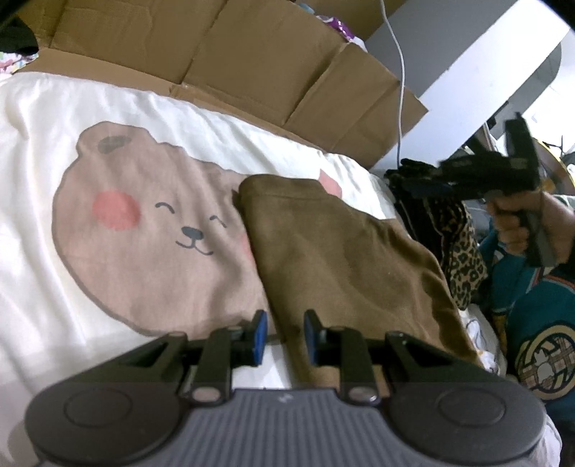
Need to know the nearer one: the brown cloth at (345,266) or the cardboard box at (252,61).
brown cloth

Check whether the distance from the camera to the white bear blanket at (137,216) is below 0.1 m.
No

How far is the spot at (283,356) from me, looking through this camera in m?
0.168

Which object lies further away from the lens, the spot at (163,327) or the spot at (238,77)?
spot at (238,77)

